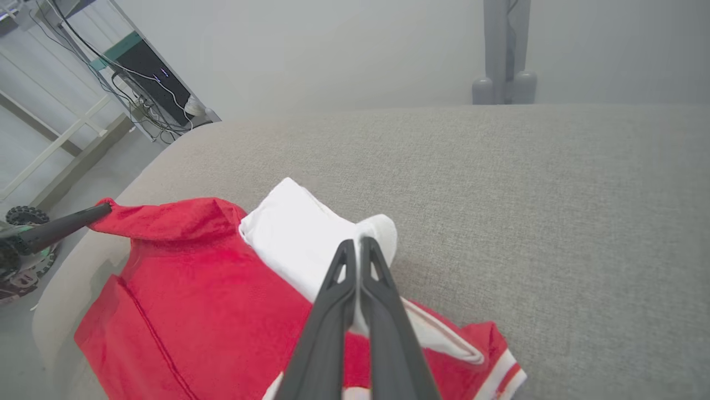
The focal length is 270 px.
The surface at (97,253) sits 417 mm from the camera.
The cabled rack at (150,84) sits 1443 mm from the camera.
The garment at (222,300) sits 255 mm from the camera.
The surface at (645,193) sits 182 mm from the camera.
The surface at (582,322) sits 152 mm from the camera.
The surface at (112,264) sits 377 mm from the camera.
